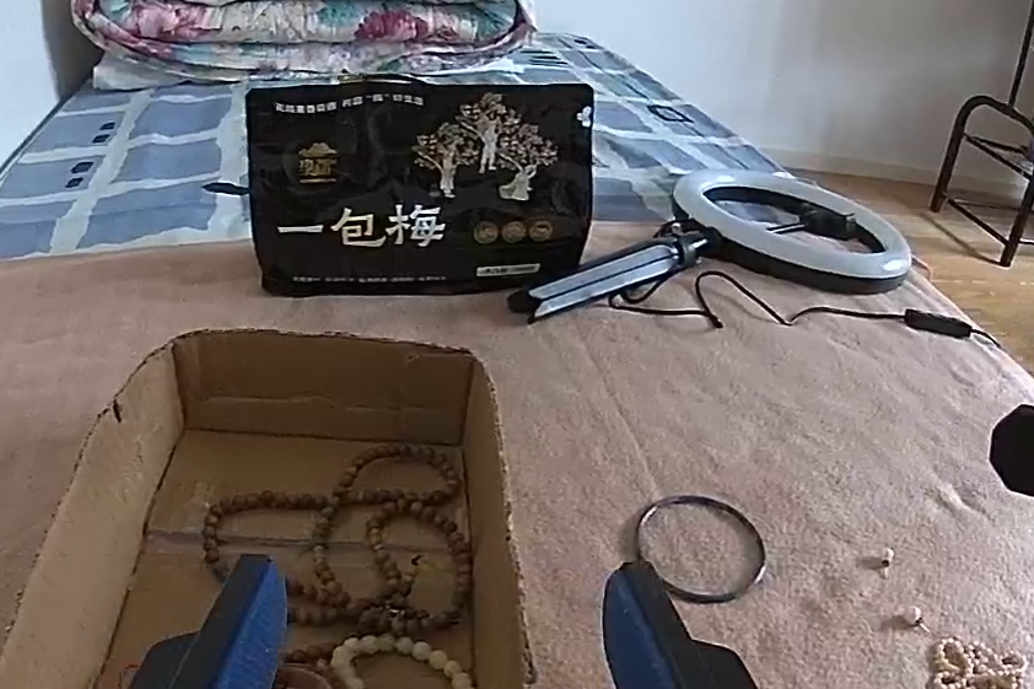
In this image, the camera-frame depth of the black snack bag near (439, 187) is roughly 49.9 centimeters.
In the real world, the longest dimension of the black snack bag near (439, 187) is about 23.3 centimeters.
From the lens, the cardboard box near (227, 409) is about 39.3 centimeters away.
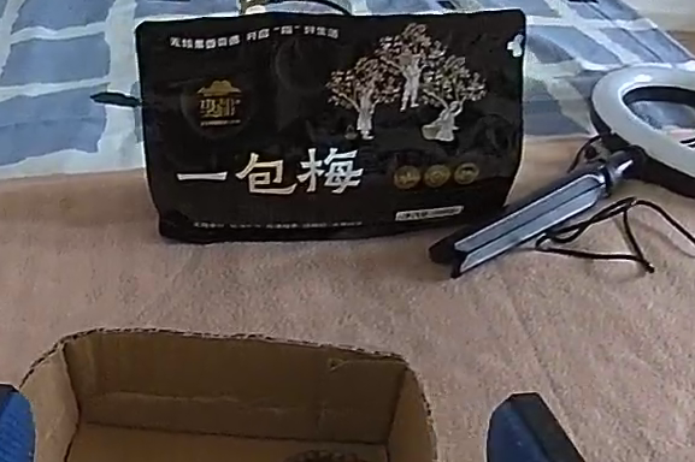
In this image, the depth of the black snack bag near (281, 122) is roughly 44.1 centimeters.
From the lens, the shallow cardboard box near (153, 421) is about 34.8 centimeters away.
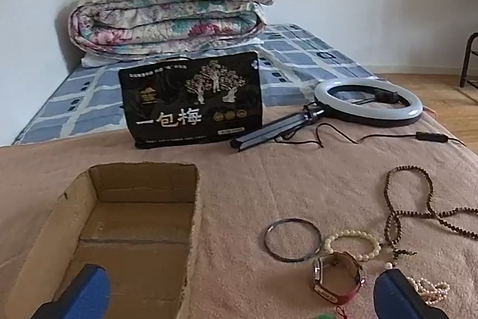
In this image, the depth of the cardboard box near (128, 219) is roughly 42.8 centimeters.
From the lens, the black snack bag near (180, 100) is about 54.9 centimeters away.
